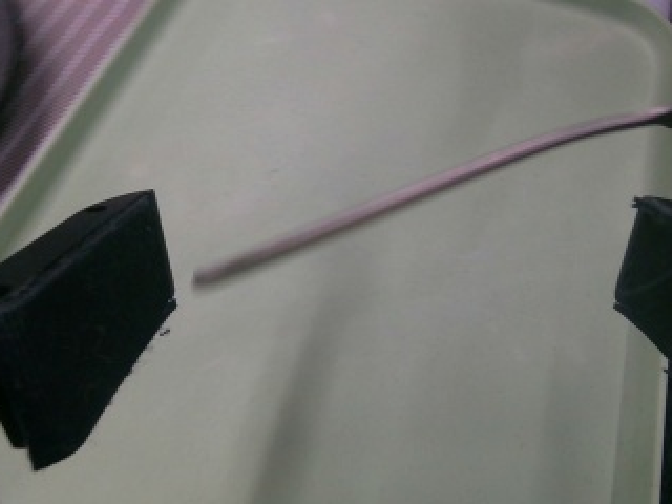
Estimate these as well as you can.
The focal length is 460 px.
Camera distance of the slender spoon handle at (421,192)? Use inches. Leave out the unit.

8.0

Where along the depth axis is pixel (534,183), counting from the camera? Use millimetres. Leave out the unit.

207

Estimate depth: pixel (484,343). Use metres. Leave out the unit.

0.180

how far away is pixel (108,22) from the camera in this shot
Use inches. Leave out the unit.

9.5

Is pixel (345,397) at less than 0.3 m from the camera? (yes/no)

Yes

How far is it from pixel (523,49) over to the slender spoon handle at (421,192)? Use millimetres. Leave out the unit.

108

